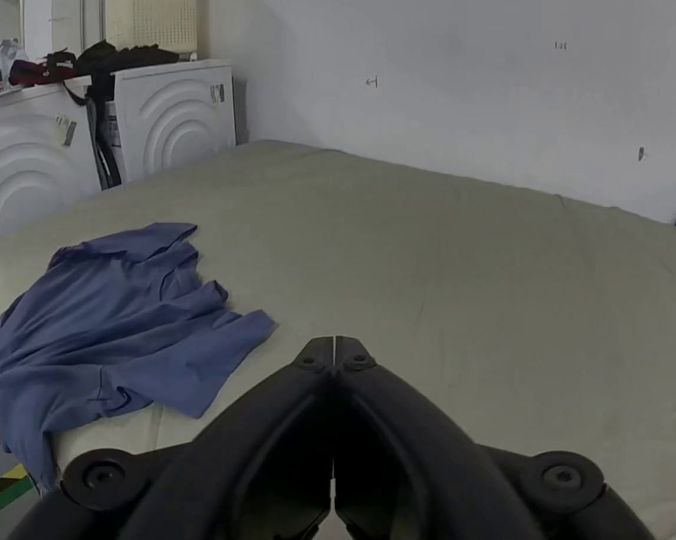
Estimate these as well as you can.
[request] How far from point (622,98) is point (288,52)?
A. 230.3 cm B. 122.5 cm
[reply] B
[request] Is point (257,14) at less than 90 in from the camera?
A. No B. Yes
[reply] B
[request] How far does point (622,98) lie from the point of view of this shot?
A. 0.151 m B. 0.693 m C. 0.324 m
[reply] B
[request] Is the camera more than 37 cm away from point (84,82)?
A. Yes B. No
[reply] A
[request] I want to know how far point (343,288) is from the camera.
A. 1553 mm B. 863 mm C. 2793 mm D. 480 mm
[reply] D
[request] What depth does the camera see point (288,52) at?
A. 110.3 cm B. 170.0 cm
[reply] A
